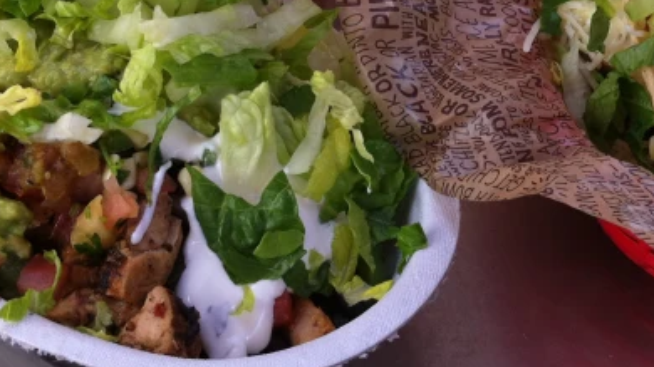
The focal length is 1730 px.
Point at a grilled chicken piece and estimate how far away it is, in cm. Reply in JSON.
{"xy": [143, 258], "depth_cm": 54.4}
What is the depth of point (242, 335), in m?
0.54
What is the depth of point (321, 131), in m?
0.57
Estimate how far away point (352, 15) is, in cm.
60.7
